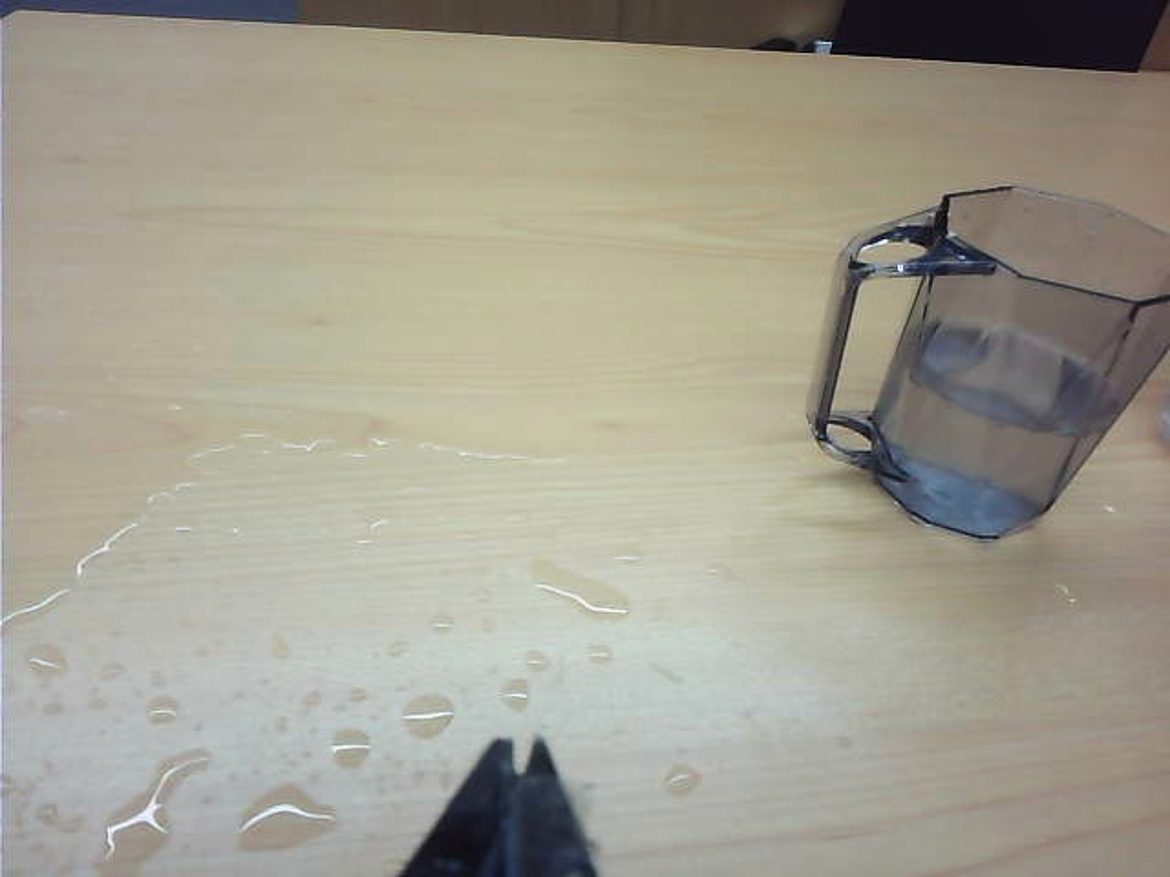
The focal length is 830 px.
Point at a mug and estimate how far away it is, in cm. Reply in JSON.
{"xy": [988, 366], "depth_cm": 25.9}
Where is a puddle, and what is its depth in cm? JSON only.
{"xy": [293, 642], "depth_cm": 24.5}
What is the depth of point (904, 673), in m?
0.254
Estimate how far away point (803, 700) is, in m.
0.243
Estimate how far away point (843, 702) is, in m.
0.244
